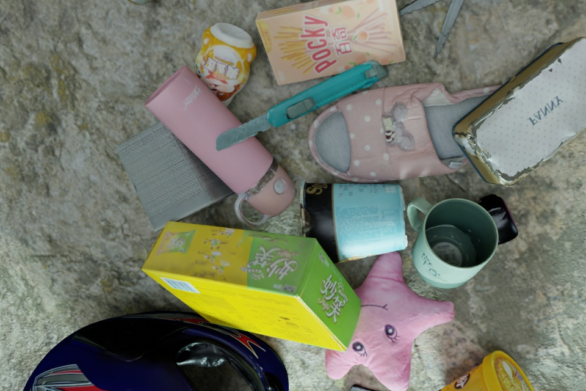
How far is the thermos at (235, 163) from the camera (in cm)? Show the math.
Edges: (166, 79), (279, 214)
Physical size across the view ≈ 20.6 cm
Size in pixels = √((279 − 166)² + (214 − 79)²) = 176 px
Focal length ≈ 560 px
Distance = focal length × physical size / size in pixels = 560 × 20.6 / 176 = 65.5 cm
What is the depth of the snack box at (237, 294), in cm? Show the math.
Edges: (146, 259), (361, 305)
Physical size across the view ≈ 25.8 cm
Size in pixels = √((361 − 146)² + (305 − 259)²) = 220 px
Distance = focal length × physical size / size in pixels = 560 × 25.8 / 220 = 65.7 cm
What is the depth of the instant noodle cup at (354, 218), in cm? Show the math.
Edges: (302, 224), (405, 224)
Physical size across the view ≈ 12.4 cm
Size in pixels = 405 − 302 = 103 px
Distance = focal length × physical size / size in pixels = 560 × 12.4 / 103 = 67.4 cm
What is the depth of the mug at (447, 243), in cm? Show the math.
Edges: (414, 242), (499, 242)
Physical size across the view ≈ 10.0 cm
Size in pixels = 499 − 414 = 85 px
Distance = focal length × physical size / size in pixels = 560 × 10.0 / 85 = 65.9 cm
